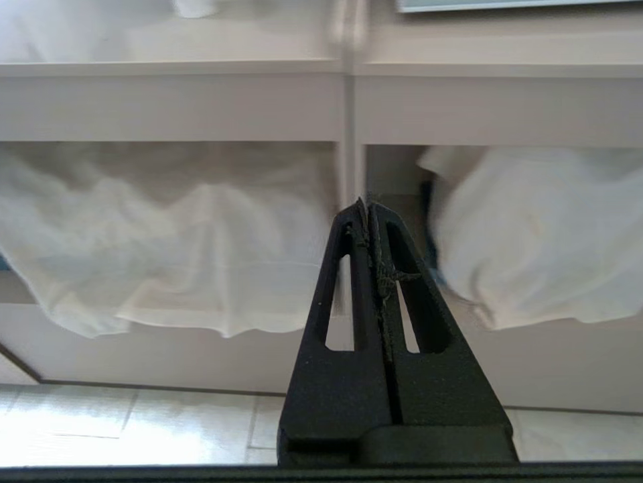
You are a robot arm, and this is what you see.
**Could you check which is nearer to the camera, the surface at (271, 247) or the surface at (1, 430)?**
The surface at (271, 247) is nearer.

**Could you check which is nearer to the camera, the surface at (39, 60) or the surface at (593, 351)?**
The surface at (39, 60) is nearer.

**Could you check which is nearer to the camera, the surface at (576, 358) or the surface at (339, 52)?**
The surface at (339, 52) is nearer.

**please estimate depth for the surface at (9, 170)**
84.7 centimeters or so.

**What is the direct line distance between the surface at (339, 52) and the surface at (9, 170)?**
It comes to 73.9 centimeters.

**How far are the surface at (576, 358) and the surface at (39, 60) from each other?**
I get 98.9 centimeters.

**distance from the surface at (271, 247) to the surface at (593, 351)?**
~64.4 centimeters

